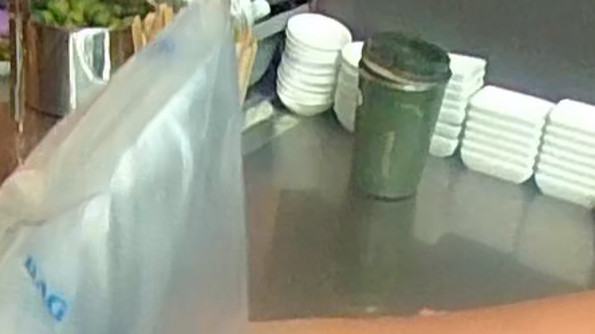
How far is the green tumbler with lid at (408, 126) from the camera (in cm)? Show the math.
Edge pixels: (411, 35), (370, 198)
Real size ≈ 16.1 cm
Size in the image = √((411 − 370)² + (198 − 35)²) = 168 px
Focal length ≈ 840 px
Distance from the camera = focal length × real size / size in the image = 840 × 16.1 / 168 = 80.5 cm
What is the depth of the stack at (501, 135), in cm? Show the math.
Edge pixels: (517, 91), (491, 177)
Real size ≈ 9.4 cm
Size in the image = √((517 − 491)² + (177 − 91)²) = 90 px
Distance from the camera = focal length × real size / size in the image = 840 × 9.4 / 90 = 87.7 cm
